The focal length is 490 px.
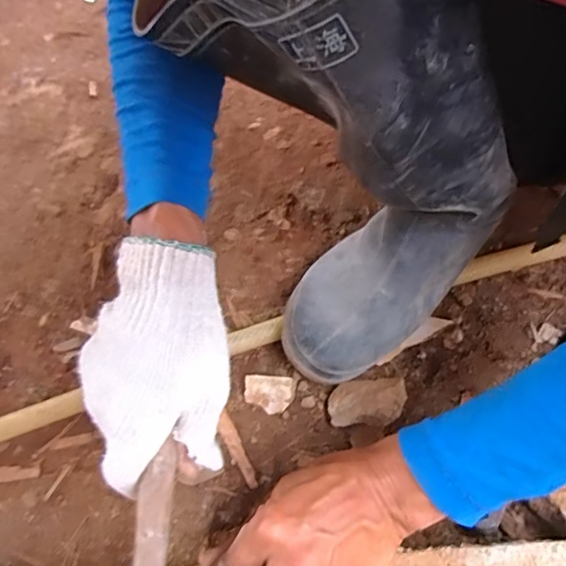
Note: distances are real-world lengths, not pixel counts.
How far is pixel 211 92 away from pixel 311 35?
0.154 m

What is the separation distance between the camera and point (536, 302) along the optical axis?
45.5cm

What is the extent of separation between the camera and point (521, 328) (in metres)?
0.441

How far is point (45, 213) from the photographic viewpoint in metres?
0.550

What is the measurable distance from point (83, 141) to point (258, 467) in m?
0.444

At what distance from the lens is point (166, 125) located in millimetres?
319

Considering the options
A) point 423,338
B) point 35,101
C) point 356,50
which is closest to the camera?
point 356,50

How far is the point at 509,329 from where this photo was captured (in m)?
0.440

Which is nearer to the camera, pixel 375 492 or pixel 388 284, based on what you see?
pixel 375 492

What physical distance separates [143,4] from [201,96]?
0.228 ft

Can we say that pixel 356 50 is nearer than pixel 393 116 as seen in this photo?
Yes

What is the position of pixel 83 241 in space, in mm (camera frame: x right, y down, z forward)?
(-211, -42, 524)

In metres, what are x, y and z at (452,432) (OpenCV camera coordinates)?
(0.100, 0.088, 0.282)

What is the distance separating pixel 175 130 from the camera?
32.3cm

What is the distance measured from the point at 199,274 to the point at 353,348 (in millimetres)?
144

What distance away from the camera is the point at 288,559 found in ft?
0.836

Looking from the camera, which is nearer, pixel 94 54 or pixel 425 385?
pixel 425 385

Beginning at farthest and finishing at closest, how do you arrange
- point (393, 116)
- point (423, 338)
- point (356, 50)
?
1. point (423, 338)
2. point (393, 116)
3. point (356, 50)

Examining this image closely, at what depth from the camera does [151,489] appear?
0.945 ft

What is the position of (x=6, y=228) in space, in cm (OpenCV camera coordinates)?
(-30.0, -5.8, 54.1)

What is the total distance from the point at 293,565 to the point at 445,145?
9.68 inches

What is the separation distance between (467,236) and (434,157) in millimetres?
125

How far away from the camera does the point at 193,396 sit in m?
0.292
